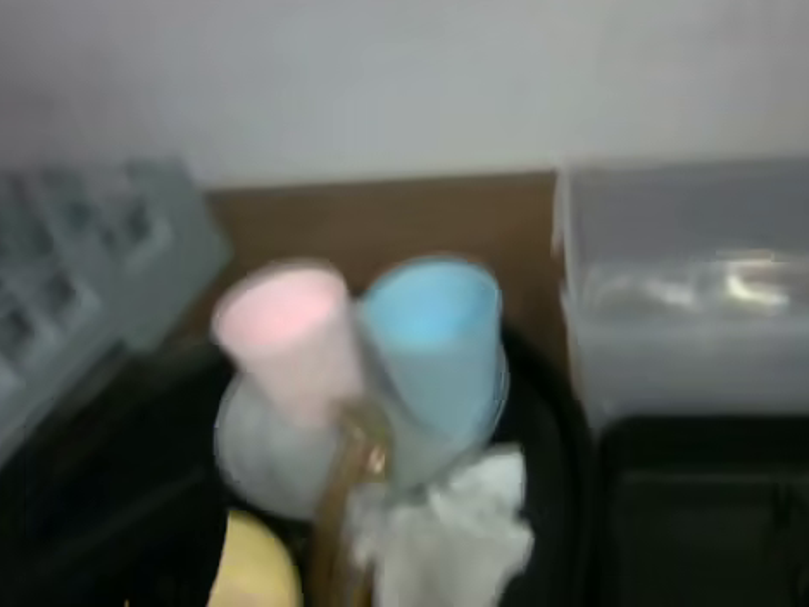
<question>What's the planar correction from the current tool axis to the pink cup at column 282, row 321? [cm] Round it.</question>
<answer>To line the gripper up with the pink cup at column 282, row 321 in its own frame, it should move 13 cm to the left and 9 cm down.</answer>
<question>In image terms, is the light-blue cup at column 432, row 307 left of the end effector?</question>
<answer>Yes</answer>
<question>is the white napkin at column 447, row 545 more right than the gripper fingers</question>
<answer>No</answer>
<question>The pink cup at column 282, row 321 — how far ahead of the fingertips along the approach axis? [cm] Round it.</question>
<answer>About 25 cm.</answer>
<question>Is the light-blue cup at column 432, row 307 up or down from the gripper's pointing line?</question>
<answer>In gripper coordinates, pointing straight at the light-blue cup at column 432, row 307 requires the gripper to move down.</answer>
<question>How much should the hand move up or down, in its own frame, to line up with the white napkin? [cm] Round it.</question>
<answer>Looks like 14 cm down.</answer>
